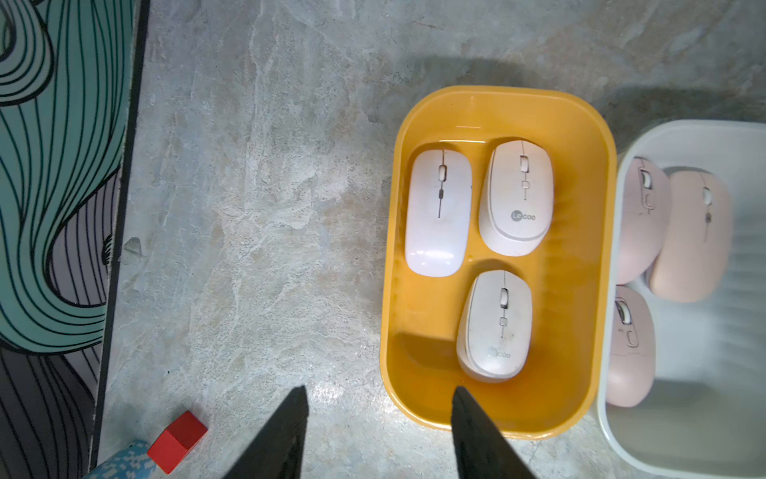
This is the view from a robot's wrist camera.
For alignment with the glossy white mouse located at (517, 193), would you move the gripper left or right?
Right.
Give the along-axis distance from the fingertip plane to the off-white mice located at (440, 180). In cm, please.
About 18.1 cm.
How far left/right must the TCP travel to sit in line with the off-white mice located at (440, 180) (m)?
0.057 m right.
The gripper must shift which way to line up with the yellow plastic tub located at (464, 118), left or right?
Right.
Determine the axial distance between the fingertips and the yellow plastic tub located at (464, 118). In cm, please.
About 19.0 cm.
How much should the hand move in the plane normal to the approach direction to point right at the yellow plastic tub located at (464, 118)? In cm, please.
7.5 cm right and 7.4 cm up.
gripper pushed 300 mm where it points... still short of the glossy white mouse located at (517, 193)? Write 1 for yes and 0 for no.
0
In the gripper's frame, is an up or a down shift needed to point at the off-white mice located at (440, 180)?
Up.
